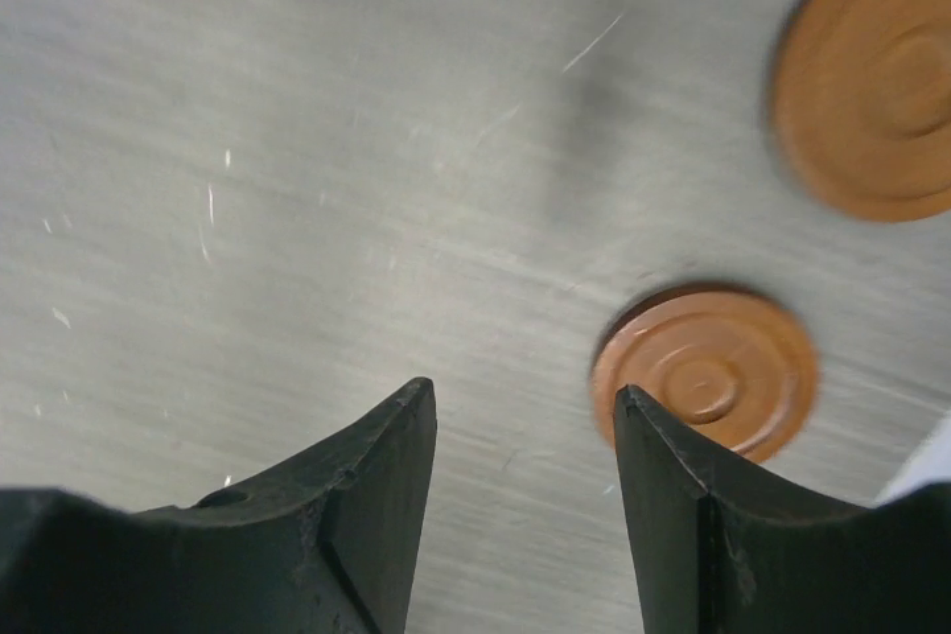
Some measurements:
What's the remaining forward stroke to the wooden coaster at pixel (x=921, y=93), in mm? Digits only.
126
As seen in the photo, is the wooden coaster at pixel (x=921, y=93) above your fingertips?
yes
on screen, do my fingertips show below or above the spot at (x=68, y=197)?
below
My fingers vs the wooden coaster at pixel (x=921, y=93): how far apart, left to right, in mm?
153 right
